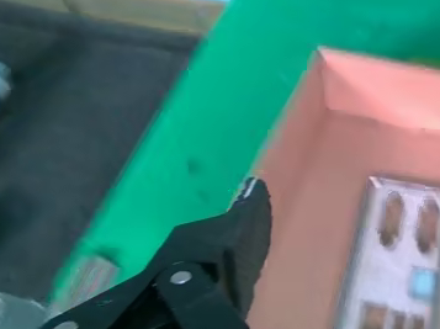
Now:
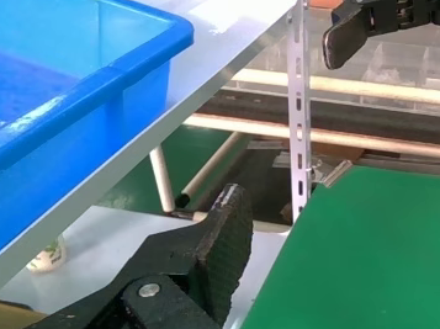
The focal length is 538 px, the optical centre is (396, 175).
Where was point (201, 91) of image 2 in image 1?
out of view
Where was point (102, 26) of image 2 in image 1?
out of view
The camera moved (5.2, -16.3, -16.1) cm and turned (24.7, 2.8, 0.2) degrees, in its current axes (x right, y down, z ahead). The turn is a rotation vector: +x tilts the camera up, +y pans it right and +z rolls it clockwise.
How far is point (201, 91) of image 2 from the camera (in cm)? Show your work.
In image 1: out of view, so can't triangulate
Depth: about 43.2 cm
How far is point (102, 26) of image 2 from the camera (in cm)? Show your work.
In image 1: out of view, so can't triangulate
Depth: about 38.6 cm
